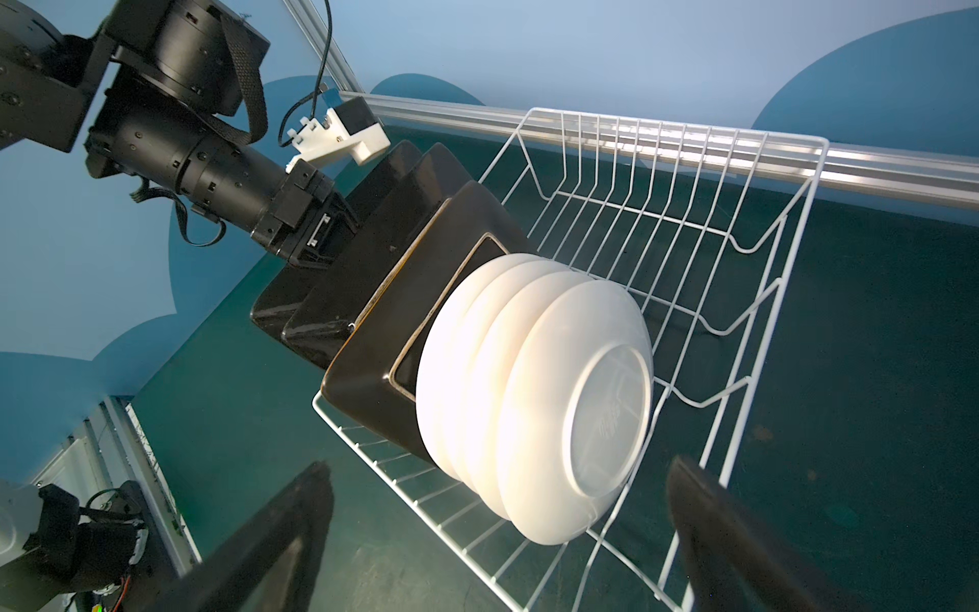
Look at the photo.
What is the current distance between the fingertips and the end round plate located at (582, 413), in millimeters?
166 mm.
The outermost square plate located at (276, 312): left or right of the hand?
Left.
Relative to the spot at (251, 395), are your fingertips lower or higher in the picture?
Lower.
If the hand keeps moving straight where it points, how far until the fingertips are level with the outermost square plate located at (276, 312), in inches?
7.1 in.
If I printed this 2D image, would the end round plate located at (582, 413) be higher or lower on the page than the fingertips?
Higher.
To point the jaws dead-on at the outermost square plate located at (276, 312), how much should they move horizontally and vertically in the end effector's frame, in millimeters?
Left: 180 mm and down: 57 mm.
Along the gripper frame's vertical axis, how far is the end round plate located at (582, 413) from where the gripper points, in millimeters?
Down: 97 mm.
